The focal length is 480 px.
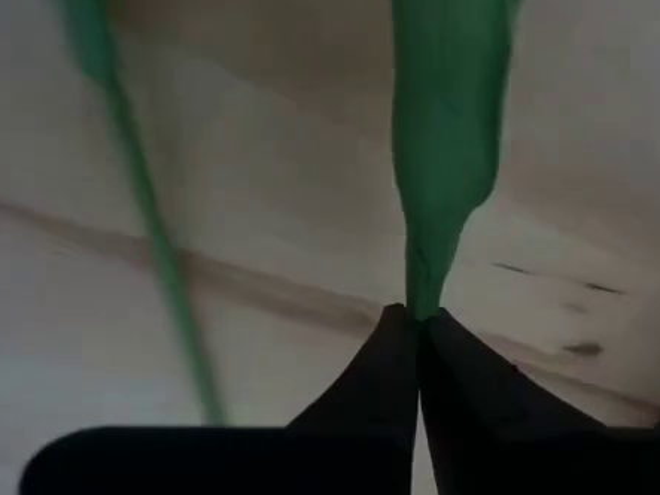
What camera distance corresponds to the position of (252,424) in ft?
0.524

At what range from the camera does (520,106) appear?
0.360 ft

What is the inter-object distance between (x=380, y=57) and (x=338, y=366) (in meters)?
0.090

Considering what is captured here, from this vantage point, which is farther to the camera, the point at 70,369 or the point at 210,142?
the point at 70,369

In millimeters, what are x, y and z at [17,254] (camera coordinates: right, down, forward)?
(-75, 2, 123)

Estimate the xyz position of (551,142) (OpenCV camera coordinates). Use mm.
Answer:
(55, -26, 114)

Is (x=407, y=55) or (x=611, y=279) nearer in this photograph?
(x=407, y=55)

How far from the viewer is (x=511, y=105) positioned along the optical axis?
10.9cm

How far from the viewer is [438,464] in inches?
3.27

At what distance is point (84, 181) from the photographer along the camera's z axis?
11.4 centimetres

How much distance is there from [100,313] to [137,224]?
0.030 m

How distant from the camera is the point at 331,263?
12.9 centimetres

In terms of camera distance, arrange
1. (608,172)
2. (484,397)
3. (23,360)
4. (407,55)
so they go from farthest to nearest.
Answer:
1. (23,360)
2. (608,172)
3. (407,55)
4. (484,397)

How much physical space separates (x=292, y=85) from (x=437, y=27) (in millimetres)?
33

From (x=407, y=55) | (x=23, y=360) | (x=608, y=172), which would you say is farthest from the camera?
(x=23, y=360)

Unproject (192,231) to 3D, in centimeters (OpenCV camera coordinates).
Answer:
(-3.3, -0.4, 12.2)

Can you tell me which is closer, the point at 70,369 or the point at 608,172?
the point at 608,172

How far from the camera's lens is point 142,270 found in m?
0.127

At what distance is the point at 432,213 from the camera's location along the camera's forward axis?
0.342ft

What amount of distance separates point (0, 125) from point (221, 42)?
50 millimetres

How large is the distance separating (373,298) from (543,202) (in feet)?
0.173

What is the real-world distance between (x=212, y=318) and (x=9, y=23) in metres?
0.079

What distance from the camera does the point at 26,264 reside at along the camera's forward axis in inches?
4.89
